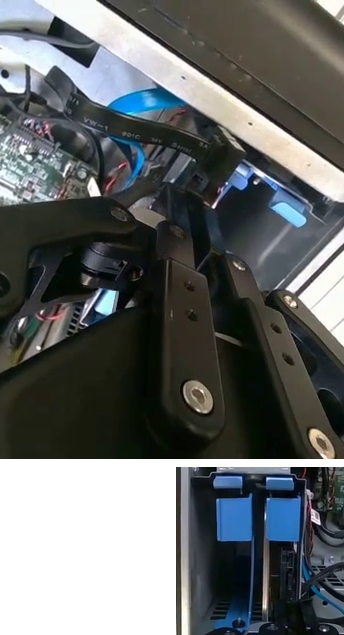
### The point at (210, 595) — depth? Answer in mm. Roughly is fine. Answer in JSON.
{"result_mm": 238}

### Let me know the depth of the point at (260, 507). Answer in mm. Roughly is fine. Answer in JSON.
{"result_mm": 173}

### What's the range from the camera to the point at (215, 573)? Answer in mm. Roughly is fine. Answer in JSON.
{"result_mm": 256}

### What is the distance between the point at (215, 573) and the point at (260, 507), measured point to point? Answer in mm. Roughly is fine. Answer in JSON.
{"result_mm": 105}

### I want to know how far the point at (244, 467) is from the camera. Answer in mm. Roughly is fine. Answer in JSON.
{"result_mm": 159}

